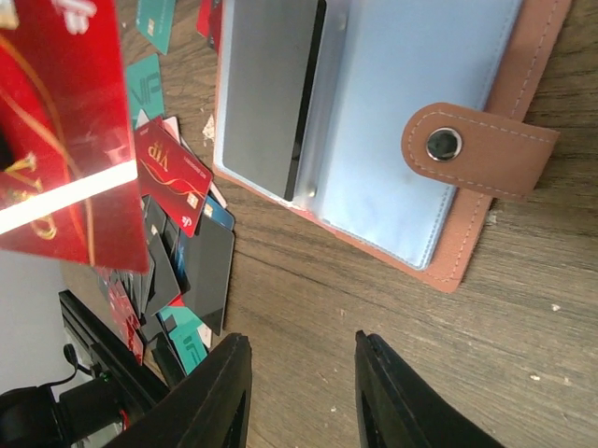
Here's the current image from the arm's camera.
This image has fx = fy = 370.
1. Imagine arms parked at each side of the frame. Which arm, left or right, would need to stretch more to reach the teal card near <144, 81>?
right
2. If the red VIP card near <173, 176> were slid sideways to the farther side edge of the photo, which edge would it reach, right or left?
right
